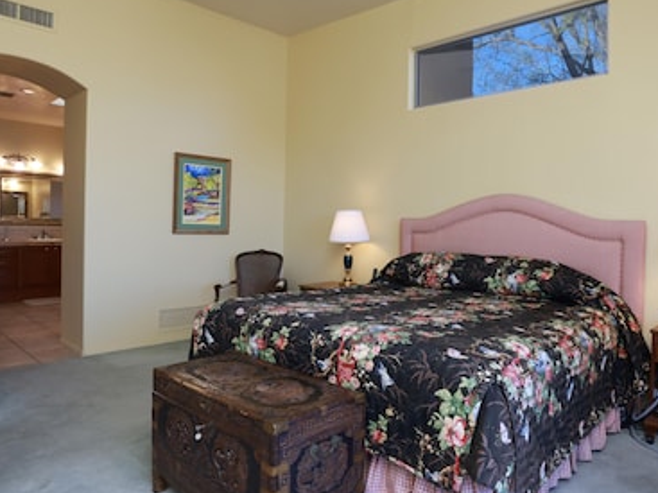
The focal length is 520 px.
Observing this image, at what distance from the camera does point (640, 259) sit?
10.6ft

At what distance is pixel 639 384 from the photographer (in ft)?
9.71

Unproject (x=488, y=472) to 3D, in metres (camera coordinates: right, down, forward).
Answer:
(0.55, 0.77, 1.77)

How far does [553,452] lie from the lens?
216 cm

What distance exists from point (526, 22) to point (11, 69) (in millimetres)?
4262

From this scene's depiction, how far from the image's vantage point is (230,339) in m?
2.85

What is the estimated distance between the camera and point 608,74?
3.42m

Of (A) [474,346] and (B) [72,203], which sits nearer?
(A) [474,346]

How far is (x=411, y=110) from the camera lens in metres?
4.68

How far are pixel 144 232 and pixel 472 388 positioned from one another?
3.91m

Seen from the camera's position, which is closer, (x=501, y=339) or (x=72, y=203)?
(x=501, y=339)

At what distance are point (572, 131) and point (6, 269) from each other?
777cm

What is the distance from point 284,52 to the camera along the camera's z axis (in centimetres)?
592

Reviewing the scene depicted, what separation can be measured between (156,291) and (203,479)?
327cm

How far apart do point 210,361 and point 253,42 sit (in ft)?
13.7

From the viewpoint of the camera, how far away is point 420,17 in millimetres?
4556

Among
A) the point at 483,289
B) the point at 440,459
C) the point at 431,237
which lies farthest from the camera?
the point at 431,237

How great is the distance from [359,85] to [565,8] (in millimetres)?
2052

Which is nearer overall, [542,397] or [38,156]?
[542,397]

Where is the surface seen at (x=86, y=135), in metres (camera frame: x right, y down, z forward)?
(-2.05, -0.96, 4.60)

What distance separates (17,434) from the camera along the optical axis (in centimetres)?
308

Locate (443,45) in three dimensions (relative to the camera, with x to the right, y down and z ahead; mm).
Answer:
(1039, -1801, 4521)

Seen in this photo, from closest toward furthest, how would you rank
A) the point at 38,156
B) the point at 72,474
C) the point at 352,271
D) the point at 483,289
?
the point at 72,474 → the point at 483,289 → the point at 352,271 → the point at 38,156
